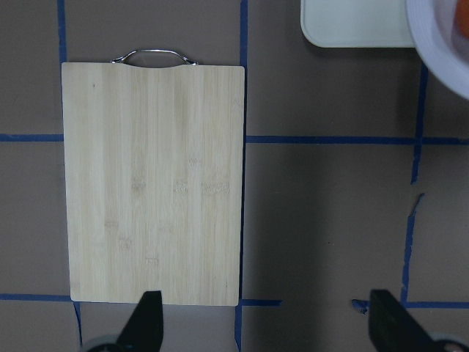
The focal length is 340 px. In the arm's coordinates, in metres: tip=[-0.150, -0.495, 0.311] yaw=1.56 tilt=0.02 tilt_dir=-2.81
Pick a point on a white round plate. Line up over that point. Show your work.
White round plate: pixel (442, 47)
Spot straight below the gripper: (248, 196)
Error right in the image ≈ 0.189 m
Error up in the image ≈ 0.163 m
Image right, in the arm's axes = (cos(yaw), sin(yaw)) = (cos(1.56), sin(1.56)) = (0.011, 1.000)
Image up, in the arm's axes = (-sin(yaw), cos(yaw)) = (-1.000, 0.011)
Move = error right * image right + error up * image up = 0.189 * (0.011, 1.000) + 0.163 * (-1.000, 0.011) = (-0.161, 0.191) m
Target = tip + move = (-0.150, -0.495) + (-0.161, 0.191) = (-0.311, -0.304) m
Distance to move = sqrt((-0.161)^2 + 0.191^2) = 0.250 m
Lined up to begin with (within 0.02 m)? 0.250 >= 0.02, so no
